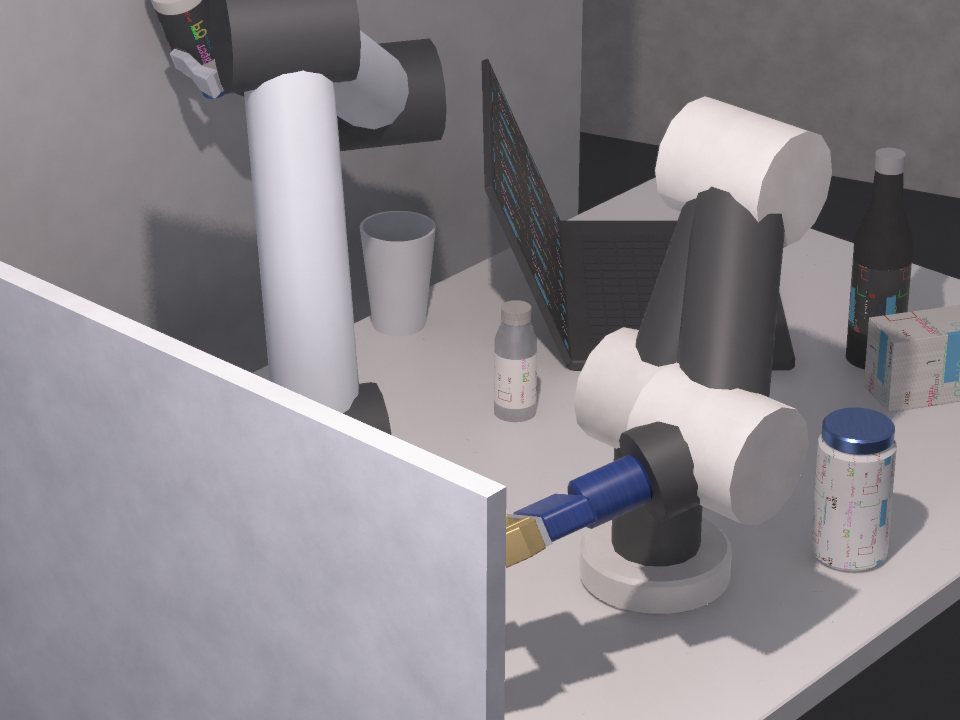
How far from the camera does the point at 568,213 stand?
3373 millimetres

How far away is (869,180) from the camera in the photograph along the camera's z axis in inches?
200.31

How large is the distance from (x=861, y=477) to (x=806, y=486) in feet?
0.624

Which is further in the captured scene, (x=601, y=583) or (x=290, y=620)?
(x=601, y=583)

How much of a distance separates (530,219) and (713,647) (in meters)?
0.676

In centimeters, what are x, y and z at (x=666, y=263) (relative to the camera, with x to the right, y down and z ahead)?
(16.1, -8.3, 235.8)

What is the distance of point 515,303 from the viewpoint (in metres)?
2.693

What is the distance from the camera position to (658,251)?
3.045 metres

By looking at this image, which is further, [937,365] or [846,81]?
[846,81]

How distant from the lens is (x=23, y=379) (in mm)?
2181

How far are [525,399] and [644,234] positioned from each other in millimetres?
439

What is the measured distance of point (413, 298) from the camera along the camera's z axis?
2.867 m

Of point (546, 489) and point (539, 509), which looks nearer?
point (539, 509)

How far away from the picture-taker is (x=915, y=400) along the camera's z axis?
274.4cm

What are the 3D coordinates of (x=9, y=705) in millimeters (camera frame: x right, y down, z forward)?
(-409, 300, 2372)

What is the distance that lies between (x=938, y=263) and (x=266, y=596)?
290.4 cm

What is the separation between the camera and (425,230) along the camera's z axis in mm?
2884
